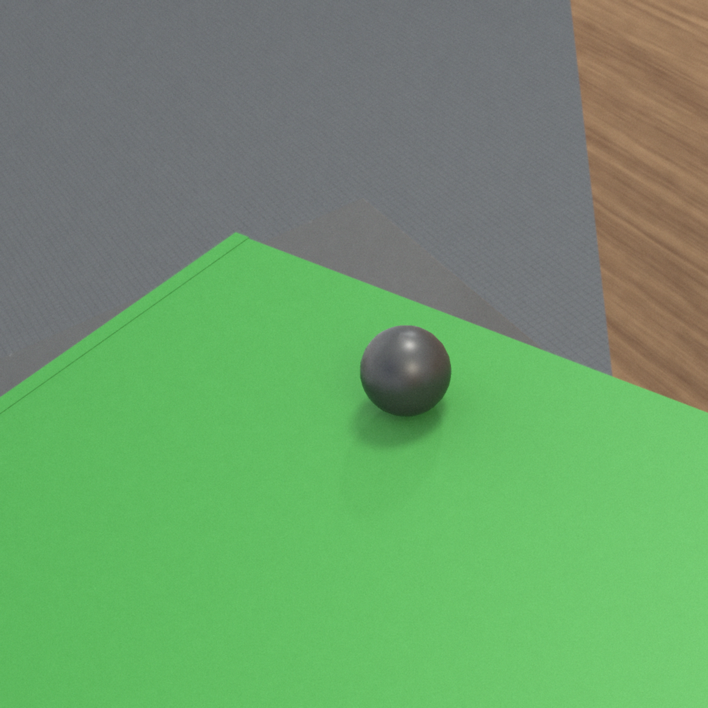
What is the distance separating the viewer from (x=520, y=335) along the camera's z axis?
1042 mm

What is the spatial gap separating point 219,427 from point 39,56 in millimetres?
3333

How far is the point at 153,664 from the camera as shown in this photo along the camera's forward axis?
544 mm

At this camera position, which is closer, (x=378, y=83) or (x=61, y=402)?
(x=61, y=402)

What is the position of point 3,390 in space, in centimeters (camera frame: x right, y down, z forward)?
(-27.3, 2.8, 111.6)

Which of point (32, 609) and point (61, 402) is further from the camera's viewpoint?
point (61, 402)

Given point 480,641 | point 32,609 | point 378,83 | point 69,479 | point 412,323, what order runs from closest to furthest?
point 480,641 → point 32,609 → point 69,479 → point 412,323 → point 378,83

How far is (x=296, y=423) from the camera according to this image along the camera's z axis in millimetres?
642

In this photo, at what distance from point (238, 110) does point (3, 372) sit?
2.245 m

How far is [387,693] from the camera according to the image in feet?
1.678

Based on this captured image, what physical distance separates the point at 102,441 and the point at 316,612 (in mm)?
161

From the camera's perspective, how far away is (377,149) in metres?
3.034

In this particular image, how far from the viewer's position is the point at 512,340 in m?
0.659

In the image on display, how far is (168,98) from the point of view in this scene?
3.433 m

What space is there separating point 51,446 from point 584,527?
255 mm

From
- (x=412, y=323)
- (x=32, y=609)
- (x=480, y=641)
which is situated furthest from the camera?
(x=412, y=323)

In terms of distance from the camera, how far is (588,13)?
123.8 centimetres

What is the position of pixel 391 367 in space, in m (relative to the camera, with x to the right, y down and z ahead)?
(0.016, 0.006, 0.606)

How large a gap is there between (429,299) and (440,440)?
0.494 meters

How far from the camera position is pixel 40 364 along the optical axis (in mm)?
1135

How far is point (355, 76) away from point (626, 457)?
9.294 ft

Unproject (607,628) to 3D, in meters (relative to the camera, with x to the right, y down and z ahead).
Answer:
(0.091, 0.098, 0.515)

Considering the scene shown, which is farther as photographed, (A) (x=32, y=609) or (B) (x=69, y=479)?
(B) (x=69, y=479)
